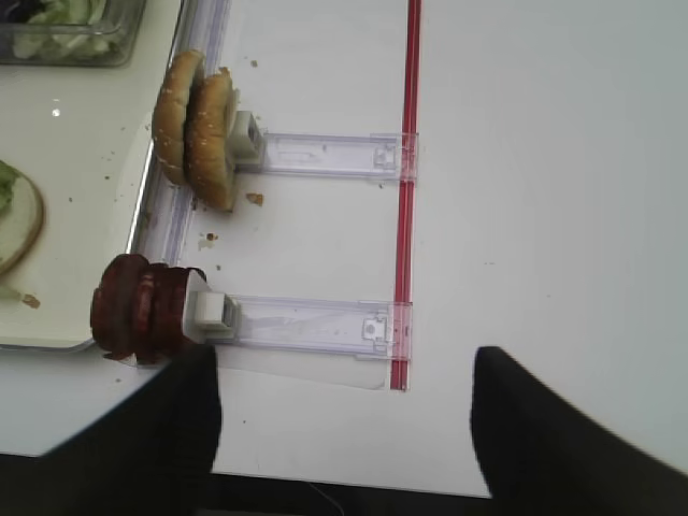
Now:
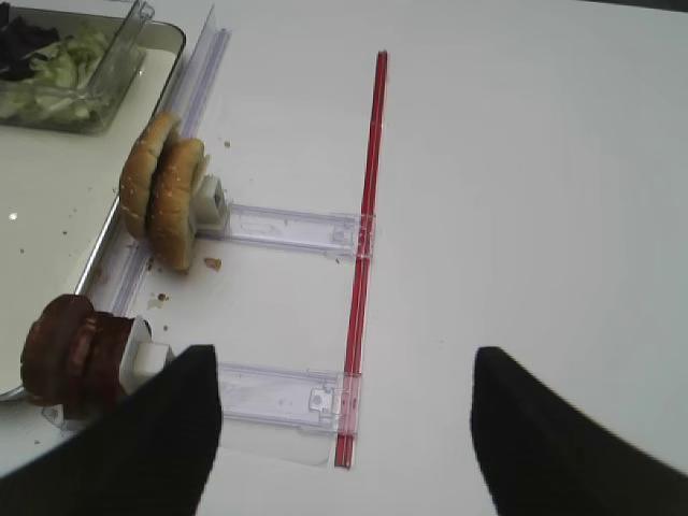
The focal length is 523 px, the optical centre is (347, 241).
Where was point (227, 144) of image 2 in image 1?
[254, 64]
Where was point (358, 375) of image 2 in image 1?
[409, 304]
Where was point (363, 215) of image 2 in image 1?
[405, 134]
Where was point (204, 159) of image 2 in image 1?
[234, 94]
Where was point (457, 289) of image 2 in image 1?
[507, 207]
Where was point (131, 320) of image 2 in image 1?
[186, 272]
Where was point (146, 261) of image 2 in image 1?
[190, 201]
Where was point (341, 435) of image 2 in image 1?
[395, 361]
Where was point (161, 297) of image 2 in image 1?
[210, 236]
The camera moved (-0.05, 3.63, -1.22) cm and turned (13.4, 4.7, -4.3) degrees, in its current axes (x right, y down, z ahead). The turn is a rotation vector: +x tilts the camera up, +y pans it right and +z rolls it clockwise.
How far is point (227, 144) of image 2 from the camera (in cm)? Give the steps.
In image 1: (254, 64)
Lens distortion: small
Without the rotation = (254, 64) rotated by (-13.4, -4.7, 4.3) degrees = (223, 183)
Parallax in y = 183 − 144 = 39 px
Pixels from centre = 183 − 241 = -58 px
Depth = (focal length × move down − pixels from centre × move ahead) ÷ parallax = (523 × 3.63 − (-58) × (-1.22)) ÷ 39 = (1898.49 − 70.76) ÷ 39 = 1827.73 ÷ 39 = 46.9 cm
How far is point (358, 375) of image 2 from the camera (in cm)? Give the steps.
In image 1: (409, 304)
Lens distortion: small
Without the rotation = (409, 304) rotated by (-13.4, -4.7, 4.3) degrees = (358, 436)
Parallax in y = 436 − 375 = 61 px
Pixels from centre = 436 − 241 = 195 px
Depth = (focal length × move down − pixels from centre × move ahead) ÷ parallax = (523 × 3.63 − 195 × (-1.22)) ÷ 61 = (1898.49 − (-237.9)) ÷ 61 = 2136.39 ÷ 61 = 35.0 cm
